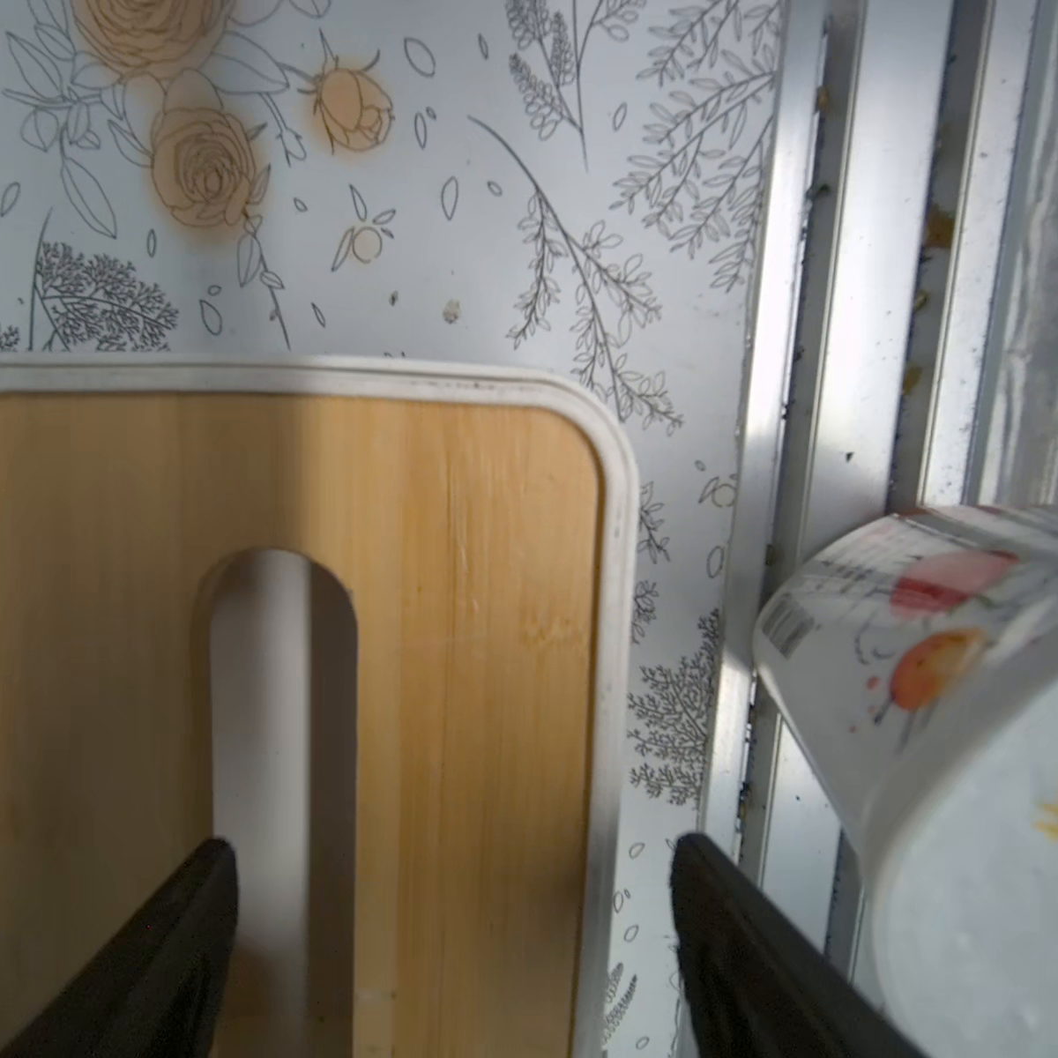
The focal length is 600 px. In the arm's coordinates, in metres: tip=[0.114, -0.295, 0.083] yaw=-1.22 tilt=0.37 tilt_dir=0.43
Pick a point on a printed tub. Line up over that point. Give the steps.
Printed tub: pixel (1010, 733)
Where the gripper would land: (447, 834)
Error right in the image: about 0.064 m
Error up in the image: about 0.031 m
Image right, in the arm's axes = (cos(yaw), sin(yaw)) = (cos(-1.22), sin(-1.22)) = (0.344, -0.939)
Image up, in the arm's axes = (-sin(yaw), cos(yaw)) = (0.939, 0.344)
Move = error right * image right + error up * image up = 0.064 * (0.344, -0.939) + 0.031 * (0.939, 0.344) = (0.051, -0.049) m
New position = tip + move = (0.114, -0.295) + (0.051, -0.049) = (0.165, -0.344) m
Length of the move = sqrt(0.051^2 + (-0.049)^2) = 0.071 m
Lined up before the move (within 0.02 m)? 0.071 >= 0.02, so no
